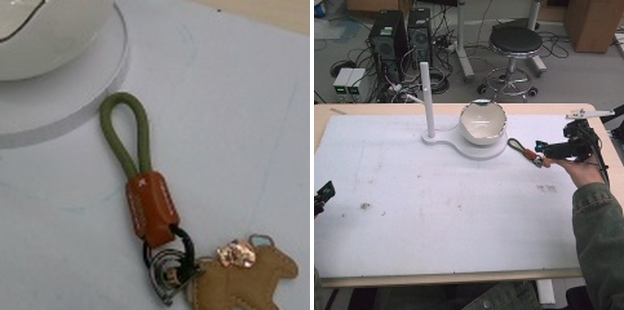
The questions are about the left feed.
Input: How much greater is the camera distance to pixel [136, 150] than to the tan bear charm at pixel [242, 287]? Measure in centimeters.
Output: about 4.5 centimetres
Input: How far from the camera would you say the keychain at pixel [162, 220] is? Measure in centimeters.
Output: about 22.5 centimetres
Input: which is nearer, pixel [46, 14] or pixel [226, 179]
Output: pixel [46, 14]
